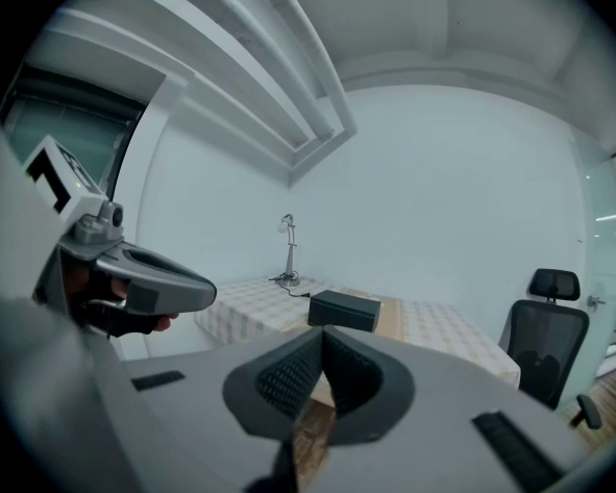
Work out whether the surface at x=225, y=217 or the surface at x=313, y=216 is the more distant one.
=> The surface at x=313, y=216
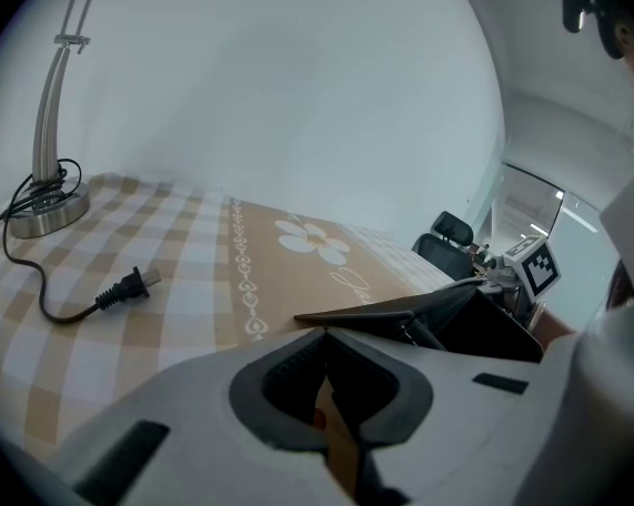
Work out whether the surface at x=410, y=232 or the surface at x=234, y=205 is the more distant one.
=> The surface at x=410, y=232
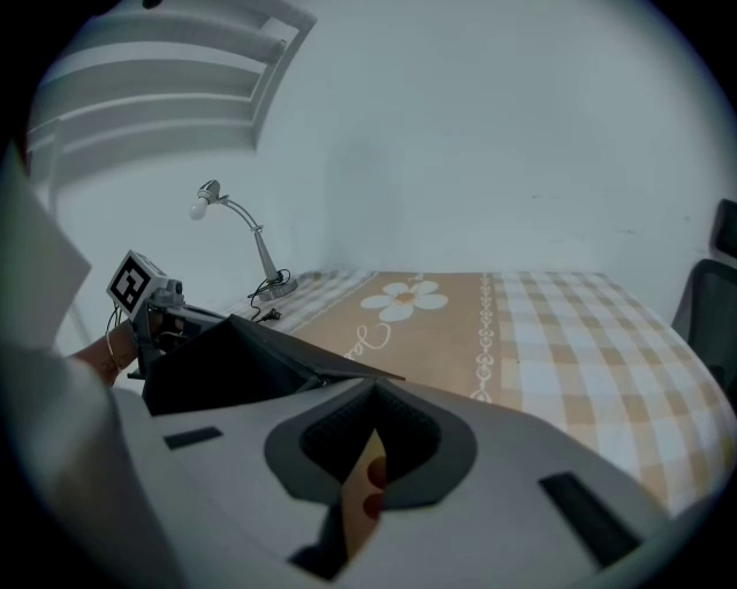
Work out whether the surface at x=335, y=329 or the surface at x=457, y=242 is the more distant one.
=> The surface at x=457, y=242
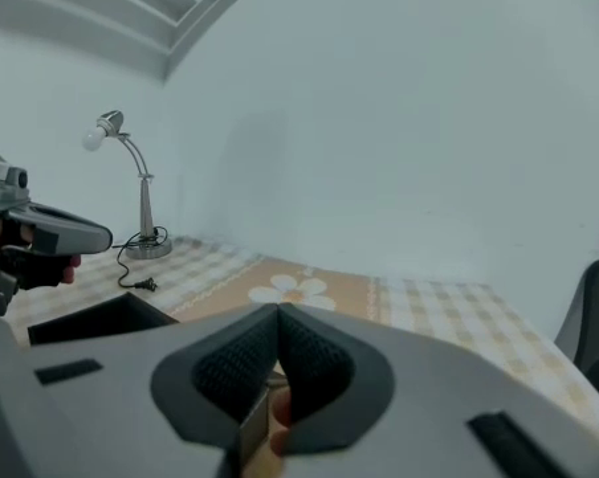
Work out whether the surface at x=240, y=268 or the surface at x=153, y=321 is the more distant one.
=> The surface at x=240, y=268
